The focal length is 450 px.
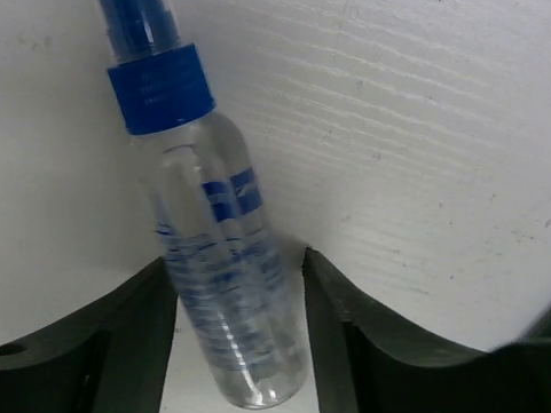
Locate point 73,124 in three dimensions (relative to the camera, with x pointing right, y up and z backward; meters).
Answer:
(-0.059, 0.024, -0.129)

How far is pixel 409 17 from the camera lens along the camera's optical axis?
0.395ft

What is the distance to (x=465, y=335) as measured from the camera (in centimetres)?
17.0

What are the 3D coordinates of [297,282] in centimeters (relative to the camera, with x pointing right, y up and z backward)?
(0.7, -2.6, -15.6)

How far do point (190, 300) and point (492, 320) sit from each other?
0.112 m

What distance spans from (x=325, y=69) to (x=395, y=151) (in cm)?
3.3

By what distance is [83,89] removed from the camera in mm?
125

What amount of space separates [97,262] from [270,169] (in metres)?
0.067

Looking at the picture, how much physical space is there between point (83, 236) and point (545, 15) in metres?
0.149

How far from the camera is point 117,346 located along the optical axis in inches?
3.28

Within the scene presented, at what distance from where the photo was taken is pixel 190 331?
16.5 cm

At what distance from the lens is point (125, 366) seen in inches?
3.48

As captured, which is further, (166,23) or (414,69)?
(414,69)

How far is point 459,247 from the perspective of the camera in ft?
0.501

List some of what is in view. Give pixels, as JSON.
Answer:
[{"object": "clear blue-capped bottle", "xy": [221, 257]}]

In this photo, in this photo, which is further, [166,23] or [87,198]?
[87,198]

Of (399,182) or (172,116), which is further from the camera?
(399,182)

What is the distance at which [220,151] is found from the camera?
112mm
